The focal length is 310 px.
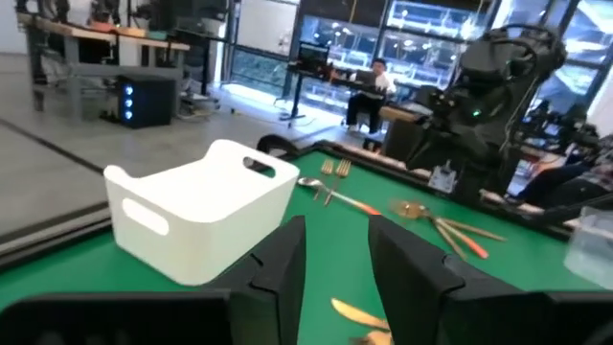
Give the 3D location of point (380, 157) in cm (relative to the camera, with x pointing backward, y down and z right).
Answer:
(-86.4, -5.0, 19.8)

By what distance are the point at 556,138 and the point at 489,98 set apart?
1851mm

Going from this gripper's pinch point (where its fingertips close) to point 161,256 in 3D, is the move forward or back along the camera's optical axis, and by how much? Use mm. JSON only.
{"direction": "forward", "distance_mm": 185}

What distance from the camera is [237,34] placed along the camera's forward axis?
17.379 ft

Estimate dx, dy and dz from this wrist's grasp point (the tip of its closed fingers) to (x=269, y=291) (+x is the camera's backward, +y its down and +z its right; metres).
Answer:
(0.051, 0.003, -0.018)

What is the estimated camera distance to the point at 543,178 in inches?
106.90

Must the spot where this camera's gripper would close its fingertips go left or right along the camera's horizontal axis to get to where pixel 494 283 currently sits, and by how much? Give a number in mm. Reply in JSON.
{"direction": "right", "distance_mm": 27}

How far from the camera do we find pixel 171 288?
0.29 metres

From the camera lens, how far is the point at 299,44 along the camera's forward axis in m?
4.62

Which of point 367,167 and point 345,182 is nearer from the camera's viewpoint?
point 345,182

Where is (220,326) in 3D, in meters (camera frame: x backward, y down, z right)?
(-0.036, 0.018, -0.010)

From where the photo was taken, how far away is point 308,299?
320mm

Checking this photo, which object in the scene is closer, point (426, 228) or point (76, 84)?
point (426, 228)

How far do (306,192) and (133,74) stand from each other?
10.772 ft

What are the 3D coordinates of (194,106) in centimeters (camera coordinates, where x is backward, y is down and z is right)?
(-418.8, -93.0, -155.1)

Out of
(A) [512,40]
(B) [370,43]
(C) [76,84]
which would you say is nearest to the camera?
(A) [512,40]

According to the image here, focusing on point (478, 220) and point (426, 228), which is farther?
point (478, 220)

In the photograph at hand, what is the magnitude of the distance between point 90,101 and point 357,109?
3398 mm

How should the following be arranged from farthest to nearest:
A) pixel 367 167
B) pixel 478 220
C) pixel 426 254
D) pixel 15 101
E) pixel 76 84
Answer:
pixel 15 101 → pixel 76 84 → pixel 367 167 → pixel 478 220 → pixel 426 254

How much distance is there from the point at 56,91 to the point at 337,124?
3.62 metres

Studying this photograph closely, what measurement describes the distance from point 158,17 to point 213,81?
1.84 metres

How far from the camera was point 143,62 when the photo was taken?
11.901ft

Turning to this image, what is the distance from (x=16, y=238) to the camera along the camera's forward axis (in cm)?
143.7

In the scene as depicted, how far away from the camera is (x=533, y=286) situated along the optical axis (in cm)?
43.1

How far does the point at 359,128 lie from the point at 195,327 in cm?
495.8

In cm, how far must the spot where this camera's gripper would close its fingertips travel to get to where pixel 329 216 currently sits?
38.8

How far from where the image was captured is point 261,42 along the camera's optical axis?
5.20 meters
